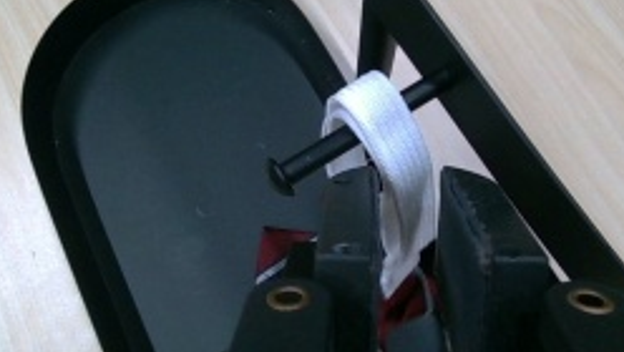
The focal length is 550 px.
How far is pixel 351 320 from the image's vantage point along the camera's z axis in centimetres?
7.4

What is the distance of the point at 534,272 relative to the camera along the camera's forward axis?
71 millimetres

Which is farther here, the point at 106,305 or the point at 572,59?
the point at 572,59

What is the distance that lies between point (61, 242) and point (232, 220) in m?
0.085

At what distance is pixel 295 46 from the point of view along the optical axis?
0.314 m

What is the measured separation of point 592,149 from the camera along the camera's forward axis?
0.300 metres

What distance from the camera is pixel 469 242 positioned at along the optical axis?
8.0 centimetres

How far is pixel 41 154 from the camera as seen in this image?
295 mm

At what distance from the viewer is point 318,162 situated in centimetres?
8.7

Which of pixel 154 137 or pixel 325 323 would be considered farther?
pixel 154 137

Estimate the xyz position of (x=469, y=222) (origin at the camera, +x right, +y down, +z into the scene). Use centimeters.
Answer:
(2.4, 0.7, 8.3)

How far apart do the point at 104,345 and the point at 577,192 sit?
0.257 meters

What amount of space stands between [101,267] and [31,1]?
0.556 ft

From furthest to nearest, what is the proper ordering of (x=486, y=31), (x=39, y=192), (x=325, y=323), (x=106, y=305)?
(x=486, y=31), (x=39, y=192), (x=106, y=305), (x=325, y=323)

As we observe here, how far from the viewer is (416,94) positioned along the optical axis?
94mm

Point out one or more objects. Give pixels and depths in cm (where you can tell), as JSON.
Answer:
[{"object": "rack peg", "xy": [348, 139], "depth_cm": 8.8}, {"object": "white strap", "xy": [386, 139]}]

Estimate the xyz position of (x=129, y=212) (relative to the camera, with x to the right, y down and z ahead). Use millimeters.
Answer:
(-94, 19, 292)

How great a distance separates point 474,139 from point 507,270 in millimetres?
29
